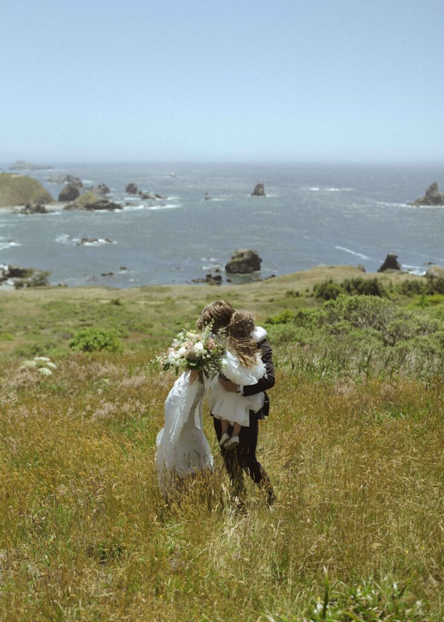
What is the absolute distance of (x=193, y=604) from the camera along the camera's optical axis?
2.80 metres

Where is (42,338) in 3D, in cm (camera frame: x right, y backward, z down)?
(-1076, -2841, 162)

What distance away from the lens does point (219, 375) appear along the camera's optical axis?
164 inches

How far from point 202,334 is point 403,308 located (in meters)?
13.1

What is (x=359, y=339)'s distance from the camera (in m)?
11.9

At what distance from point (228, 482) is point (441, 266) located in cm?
7693

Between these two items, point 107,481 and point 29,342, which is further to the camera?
point 29,342

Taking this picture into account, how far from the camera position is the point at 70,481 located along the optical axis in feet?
13.5

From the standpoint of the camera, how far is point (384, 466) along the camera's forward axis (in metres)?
4.07

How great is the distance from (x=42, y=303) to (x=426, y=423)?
41450mm

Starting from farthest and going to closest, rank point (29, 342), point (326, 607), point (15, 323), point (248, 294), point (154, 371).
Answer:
1. point (248, 294)
2. point (15, 323)
3. point (29, 342)
4. point (154, 371)
5. point (326, 607)

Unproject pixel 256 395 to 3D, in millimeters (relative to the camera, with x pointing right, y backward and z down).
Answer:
(305, -4223, 747)

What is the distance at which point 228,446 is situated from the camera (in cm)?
415

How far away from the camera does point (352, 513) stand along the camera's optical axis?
3.28 m

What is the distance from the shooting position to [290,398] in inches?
264

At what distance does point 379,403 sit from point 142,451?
327 centimetres

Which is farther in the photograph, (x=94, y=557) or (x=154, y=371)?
(x=154, y=371)

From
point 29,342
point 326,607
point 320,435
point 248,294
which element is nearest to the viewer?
point 326,607

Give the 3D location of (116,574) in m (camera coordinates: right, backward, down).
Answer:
(-0.68, -3.06, 1.70)

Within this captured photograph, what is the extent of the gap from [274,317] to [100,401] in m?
17.1

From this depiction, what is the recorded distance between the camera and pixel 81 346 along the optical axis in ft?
60.2

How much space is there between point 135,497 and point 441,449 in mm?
3003
